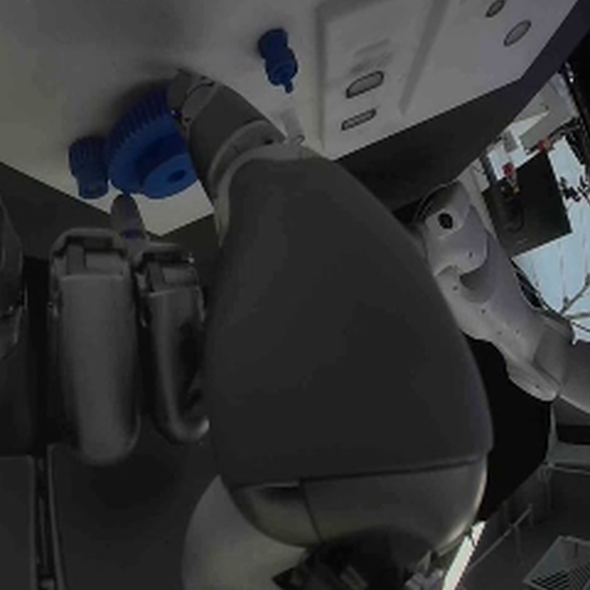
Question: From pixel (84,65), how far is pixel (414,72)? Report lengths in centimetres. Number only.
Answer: 18.4

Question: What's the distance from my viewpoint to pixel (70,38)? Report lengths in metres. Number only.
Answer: 0.077

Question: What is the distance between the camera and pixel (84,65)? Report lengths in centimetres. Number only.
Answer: 9.0

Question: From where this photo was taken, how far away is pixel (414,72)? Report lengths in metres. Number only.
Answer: 0.182

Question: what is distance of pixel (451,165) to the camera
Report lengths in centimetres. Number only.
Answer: 50.2

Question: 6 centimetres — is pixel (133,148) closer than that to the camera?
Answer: No

